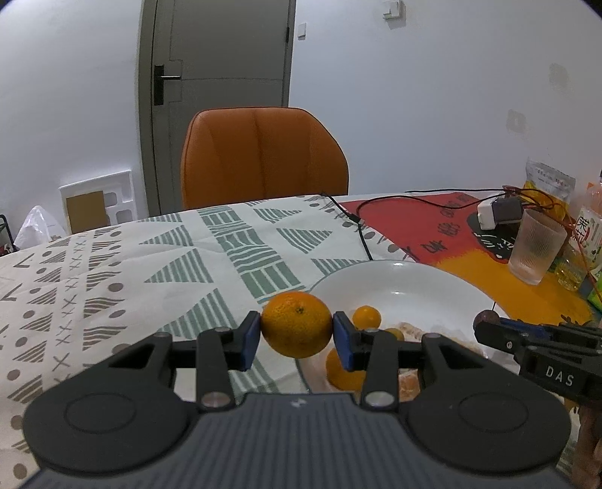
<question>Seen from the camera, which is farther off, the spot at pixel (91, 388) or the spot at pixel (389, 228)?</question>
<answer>spot at pixel (389, 228)</answer>
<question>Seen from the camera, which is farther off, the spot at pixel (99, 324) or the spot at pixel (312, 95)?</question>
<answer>spot at pixel (312, 95)</answer>
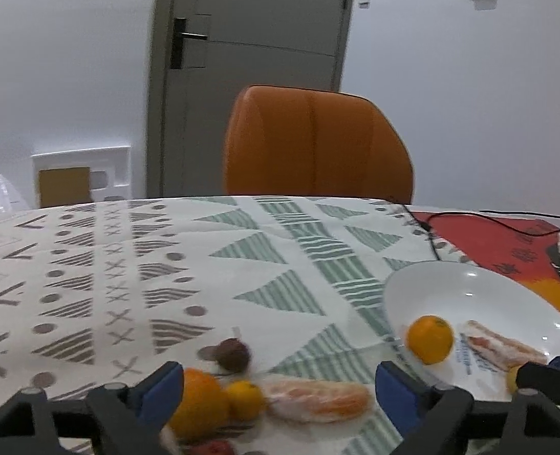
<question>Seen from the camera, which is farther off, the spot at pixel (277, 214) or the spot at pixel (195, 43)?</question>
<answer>spot at pixel (195, 43)</answer>
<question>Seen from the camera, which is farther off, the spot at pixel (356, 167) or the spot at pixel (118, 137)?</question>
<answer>spot at pixel (118, 137)</answer>
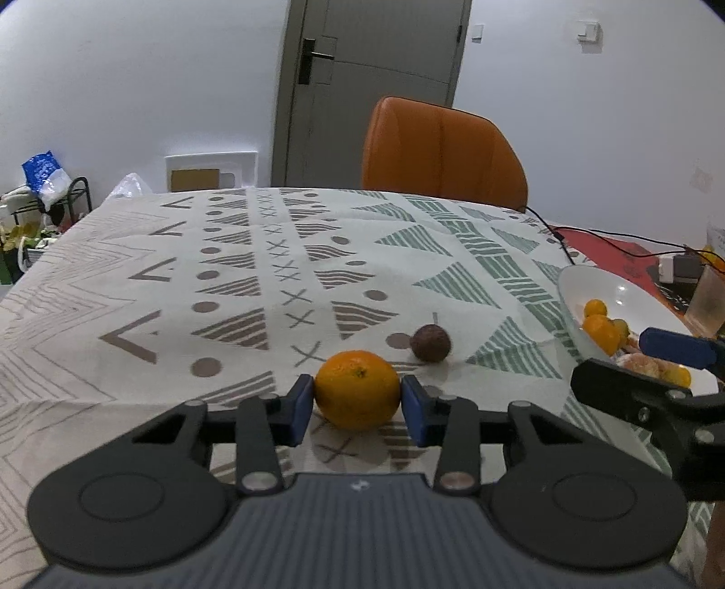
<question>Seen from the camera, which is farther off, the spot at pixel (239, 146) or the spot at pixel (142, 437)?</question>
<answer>spot at pixel (239, 146)</answer>
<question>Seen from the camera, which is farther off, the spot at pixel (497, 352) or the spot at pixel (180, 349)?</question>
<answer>spot at pixel (497, 352)</answer>
